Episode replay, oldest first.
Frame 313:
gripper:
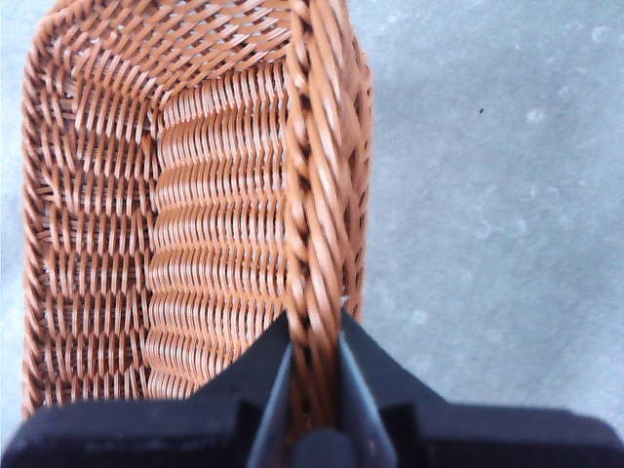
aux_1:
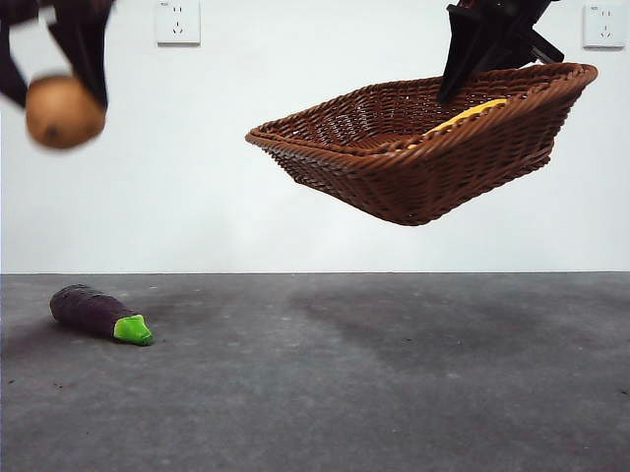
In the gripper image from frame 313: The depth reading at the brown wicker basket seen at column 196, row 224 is 0.229 meters.
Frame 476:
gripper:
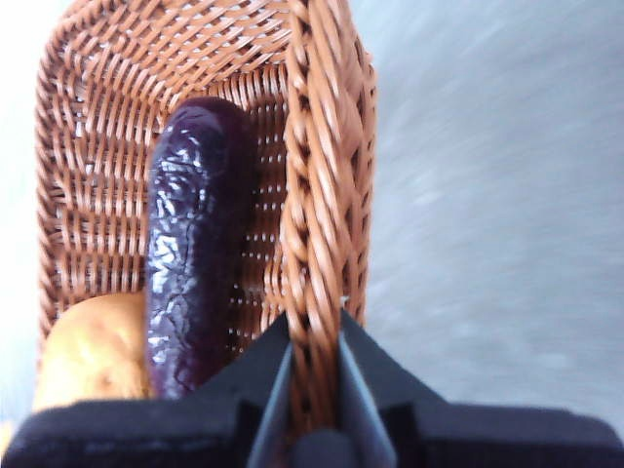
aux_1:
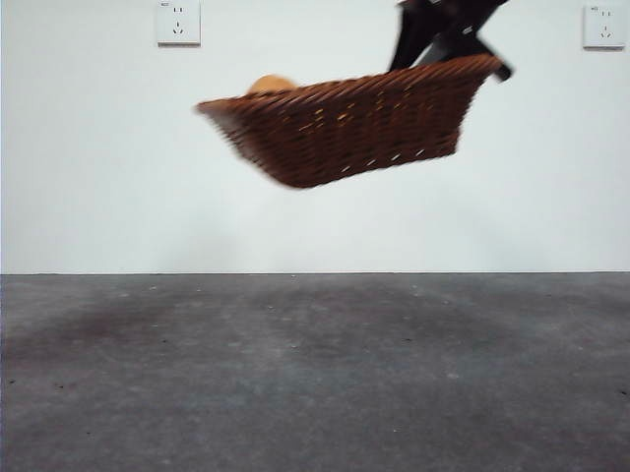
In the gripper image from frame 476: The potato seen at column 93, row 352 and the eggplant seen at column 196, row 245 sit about 0.067 meters from each other.
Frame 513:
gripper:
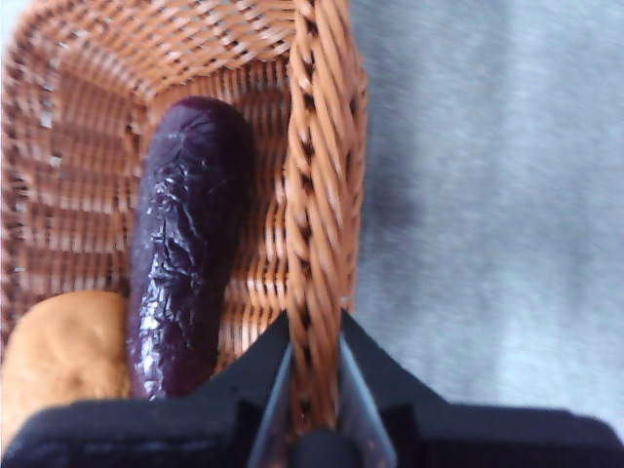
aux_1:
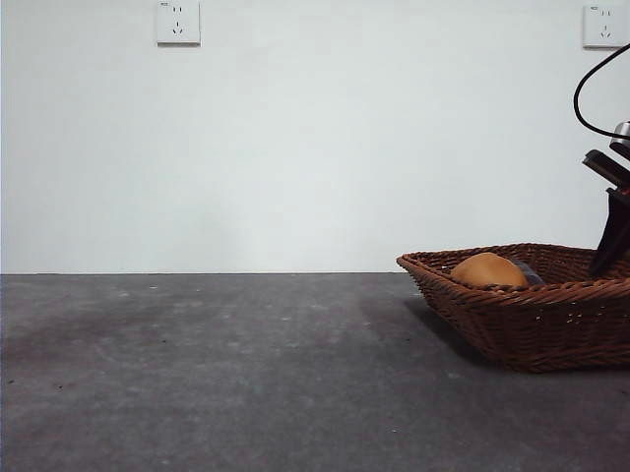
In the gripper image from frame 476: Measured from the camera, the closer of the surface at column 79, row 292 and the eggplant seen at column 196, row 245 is the eggplant seen at column 196, row 245.
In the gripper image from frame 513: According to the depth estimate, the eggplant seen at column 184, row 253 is 0.165 meters from the camera.
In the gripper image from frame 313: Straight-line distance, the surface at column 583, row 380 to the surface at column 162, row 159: 0.311 meters.
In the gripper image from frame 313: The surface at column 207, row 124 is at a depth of 0.239 meters.
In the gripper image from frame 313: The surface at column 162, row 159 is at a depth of 0.260 meters.
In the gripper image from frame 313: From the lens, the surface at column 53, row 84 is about 0.229 meters away.
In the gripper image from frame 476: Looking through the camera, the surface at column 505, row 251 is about 0.328 meters away.
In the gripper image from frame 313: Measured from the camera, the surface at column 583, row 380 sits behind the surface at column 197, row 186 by 0.067 meters.
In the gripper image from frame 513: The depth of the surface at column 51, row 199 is 0.218 meters.
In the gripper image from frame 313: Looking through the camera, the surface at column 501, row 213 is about 0.340 meters away.
